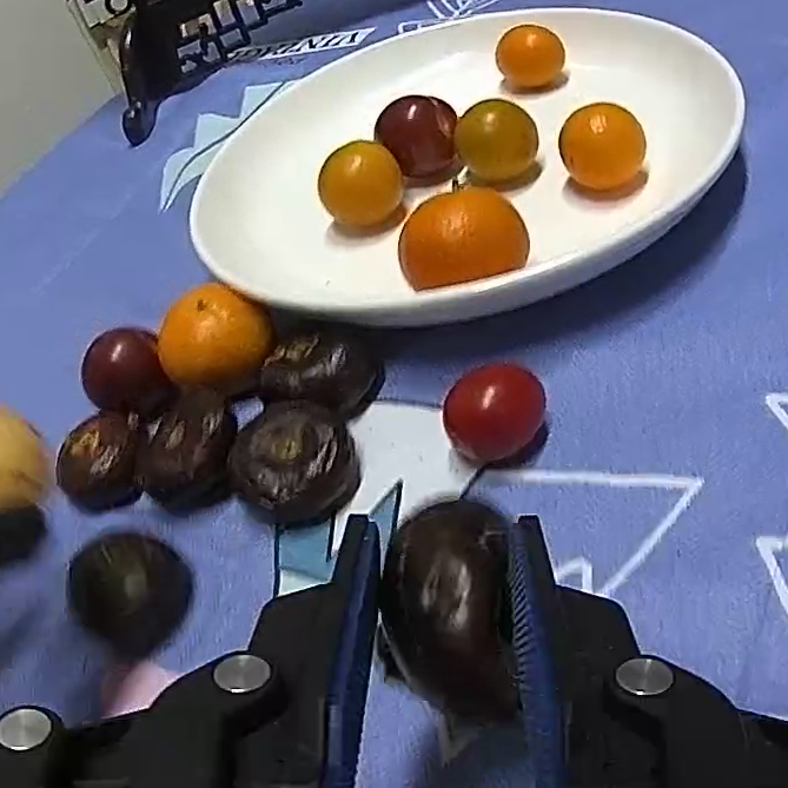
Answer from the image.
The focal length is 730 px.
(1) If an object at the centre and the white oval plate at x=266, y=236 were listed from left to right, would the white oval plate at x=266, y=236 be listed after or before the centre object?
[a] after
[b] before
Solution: [b] before
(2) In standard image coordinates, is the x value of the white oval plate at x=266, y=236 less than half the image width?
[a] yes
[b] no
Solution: [a] yes
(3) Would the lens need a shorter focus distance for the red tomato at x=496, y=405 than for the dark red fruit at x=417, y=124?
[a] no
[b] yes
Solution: [b] yes
